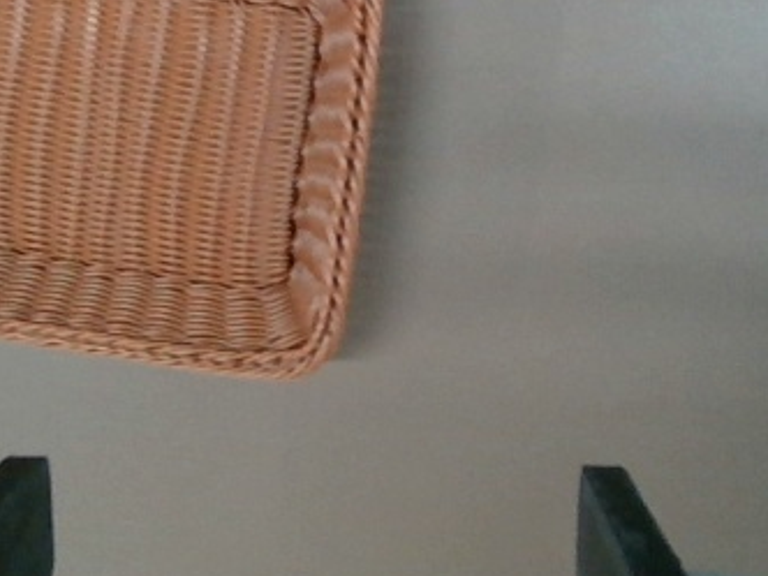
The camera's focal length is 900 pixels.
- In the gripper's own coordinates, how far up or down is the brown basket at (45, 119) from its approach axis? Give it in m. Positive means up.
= 0.062
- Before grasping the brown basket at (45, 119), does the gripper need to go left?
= yes
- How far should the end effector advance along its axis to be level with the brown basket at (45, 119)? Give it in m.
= 0.389
